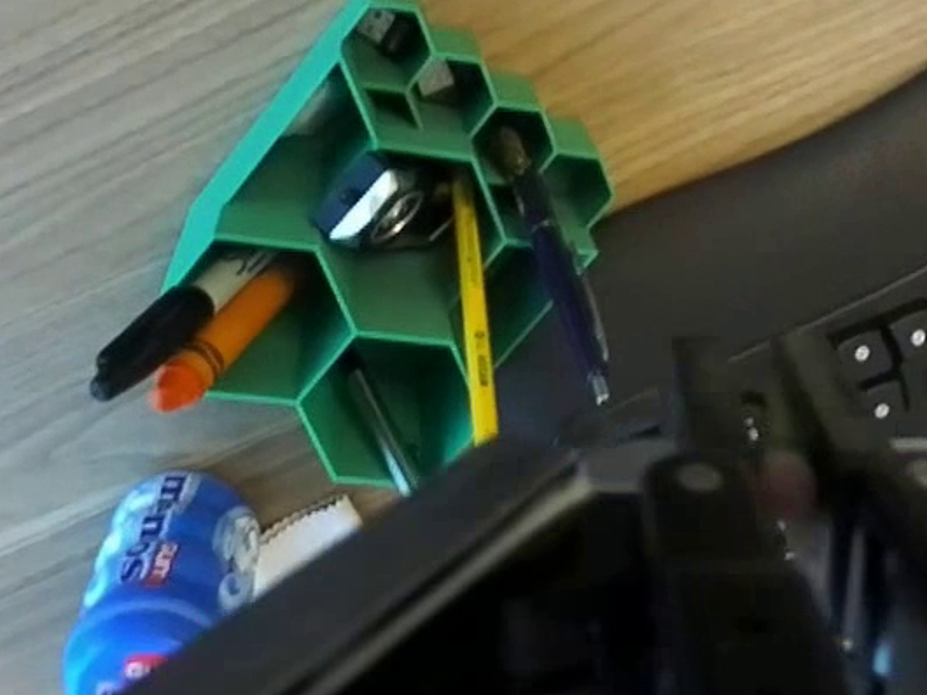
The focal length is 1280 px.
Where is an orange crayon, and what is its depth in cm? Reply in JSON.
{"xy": [202, 361], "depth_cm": 37.7}
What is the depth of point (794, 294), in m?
0.46
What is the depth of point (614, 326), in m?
0.46
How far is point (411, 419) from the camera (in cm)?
43.5
